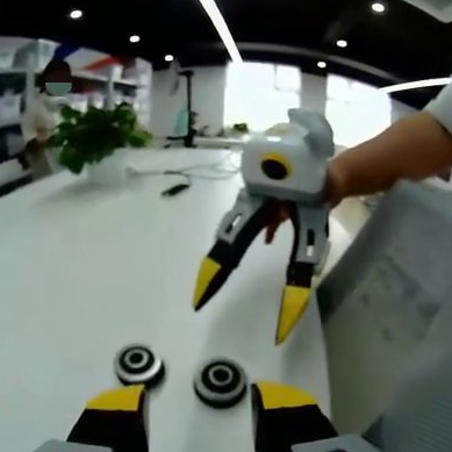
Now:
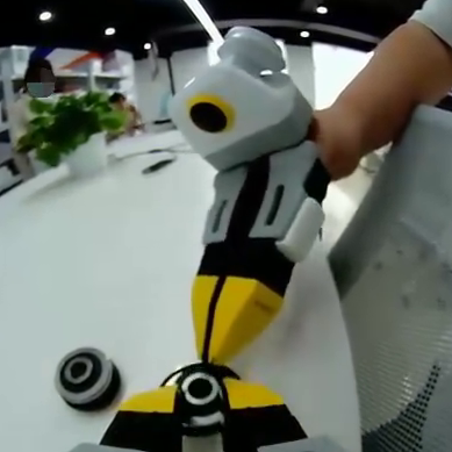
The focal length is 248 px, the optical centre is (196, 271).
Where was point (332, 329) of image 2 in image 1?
[313, 342]
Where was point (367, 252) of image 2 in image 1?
[345, 289]
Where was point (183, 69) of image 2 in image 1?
[201, 87]
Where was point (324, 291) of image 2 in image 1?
[309, 315]
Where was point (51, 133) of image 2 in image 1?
[78, 141]
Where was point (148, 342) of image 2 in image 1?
[182, 339]
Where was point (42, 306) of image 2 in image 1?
[85, 304]
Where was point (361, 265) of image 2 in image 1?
[340, 298]
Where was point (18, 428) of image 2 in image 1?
[71, 401]
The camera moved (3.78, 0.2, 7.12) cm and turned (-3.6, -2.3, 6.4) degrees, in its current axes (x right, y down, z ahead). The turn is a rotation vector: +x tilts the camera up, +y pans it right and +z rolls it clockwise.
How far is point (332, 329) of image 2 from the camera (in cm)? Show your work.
Match in image 1: (313, 342)
Lens distortion: too large to triangulate
Depth ~ 16.2 cm
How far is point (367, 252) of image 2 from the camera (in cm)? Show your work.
Match in image 1: (345, 289)
Lens distortion: too large to triangulate
Depth ~ 19.7 cm
